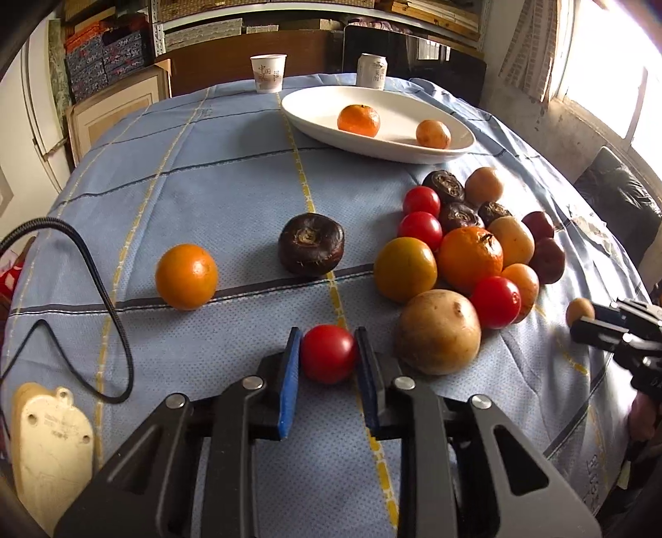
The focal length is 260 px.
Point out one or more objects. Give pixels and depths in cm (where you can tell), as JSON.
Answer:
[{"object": "white plate", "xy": [315, 120]}, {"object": "tan fruit", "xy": [439, 331], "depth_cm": 10.3}, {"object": "red tomato", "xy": [329, 353], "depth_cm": 10.7}, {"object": "mandarin", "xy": [358, 120], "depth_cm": 22.7}, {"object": "cloth", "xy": [215, 195], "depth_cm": 20.1}, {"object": "small brown fruit", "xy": [432, 133], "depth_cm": 24.6}]

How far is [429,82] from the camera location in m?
0.539

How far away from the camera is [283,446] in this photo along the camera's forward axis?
95mm

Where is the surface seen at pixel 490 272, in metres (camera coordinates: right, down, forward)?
(0.099, 0.000, 0.132)

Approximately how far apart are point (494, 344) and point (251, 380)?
140mm

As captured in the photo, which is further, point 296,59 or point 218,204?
point 296,59

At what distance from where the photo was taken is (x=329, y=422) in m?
0.104

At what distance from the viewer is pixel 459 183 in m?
0.204

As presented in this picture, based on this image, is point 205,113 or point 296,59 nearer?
point 205,113

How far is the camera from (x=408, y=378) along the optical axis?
3.14 inches

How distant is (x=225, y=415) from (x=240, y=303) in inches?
3.40

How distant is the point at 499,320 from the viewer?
0.111 meters

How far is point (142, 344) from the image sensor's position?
0.119 metres

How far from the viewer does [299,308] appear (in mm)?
144

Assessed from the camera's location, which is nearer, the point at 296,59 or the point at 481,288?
the point at 481,288

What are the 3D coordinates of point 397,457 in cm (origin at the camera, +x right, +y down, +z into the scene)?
(3.2, 8.5, 9.1)

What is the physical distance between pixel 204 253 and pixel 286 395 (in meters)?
0.091

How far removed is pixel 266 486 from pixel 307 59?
143.7cm
